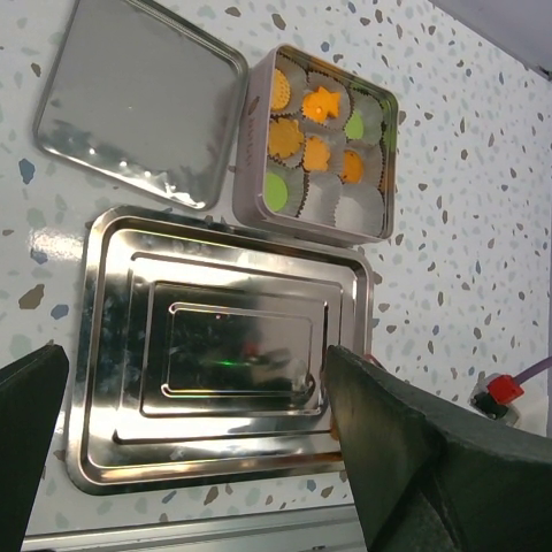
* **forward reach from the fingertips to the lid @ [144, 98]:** 13 inches.
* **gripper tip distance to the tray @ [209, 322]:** 12 inches.
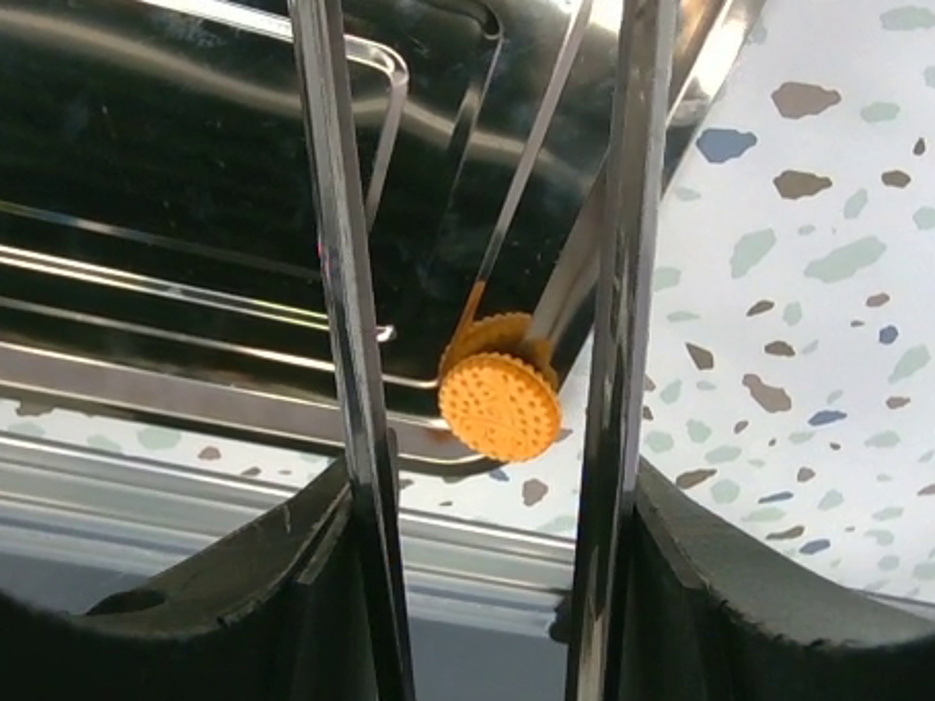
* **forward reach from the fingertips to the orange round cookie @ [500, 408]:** 4 inches.
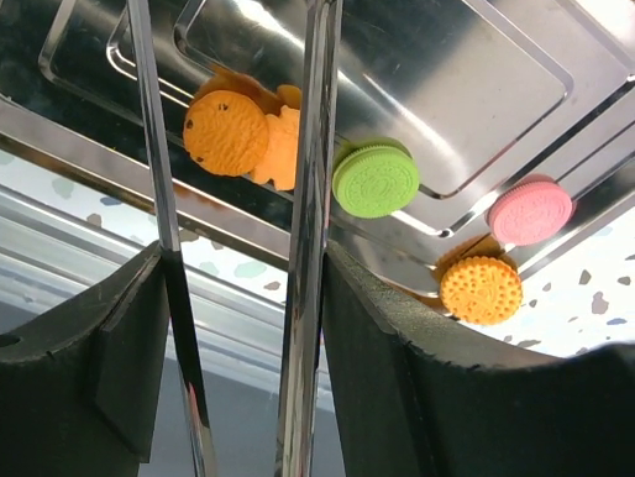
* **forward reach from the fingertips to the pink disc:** 3 inches.
